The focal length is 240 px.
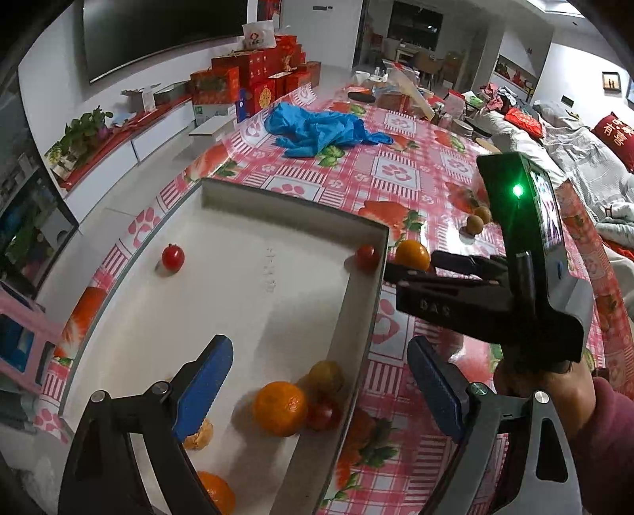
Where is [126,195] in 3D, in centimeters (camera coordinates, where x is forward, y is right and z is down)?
(103.0, -110.0, -43.5)

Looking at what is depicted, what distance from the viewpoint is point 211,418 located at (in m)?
0.143

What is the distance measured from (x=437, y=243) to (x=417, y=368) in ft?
0.678

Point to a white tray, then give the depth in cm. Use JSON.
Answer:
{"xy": [277, 222], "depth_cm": 24.9}

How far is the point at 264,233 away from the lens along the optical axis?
0.240 metres

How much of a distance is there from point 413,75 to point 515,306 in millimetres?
1283

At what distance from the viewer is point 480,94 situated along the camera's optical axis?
157.6 centimetres

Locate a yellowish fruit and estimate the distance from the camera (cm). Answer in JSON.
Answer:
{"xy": [326, 376], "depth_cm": 15.0}

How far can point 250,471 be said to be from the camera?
0.407ft

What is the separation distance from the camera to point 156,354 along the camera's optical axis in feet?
0.531

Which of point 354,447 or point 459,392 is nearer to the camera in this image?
point 459,392

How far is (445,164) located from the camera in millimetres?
387

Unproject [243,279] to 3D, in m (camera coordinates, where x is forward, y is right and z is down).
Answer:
(0.210, -0.067, 0.007)

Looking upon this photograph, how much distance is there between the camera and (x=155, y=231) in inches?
7.62

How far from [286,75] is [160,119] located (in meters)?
1.264

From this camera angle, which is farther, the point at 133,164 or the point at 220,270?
the point at 133,164

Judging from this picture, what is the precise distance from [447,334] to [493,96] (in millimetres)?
2859

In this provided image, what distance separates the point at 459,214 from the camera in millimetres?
303

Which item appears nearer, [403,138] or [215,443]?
[215,443]
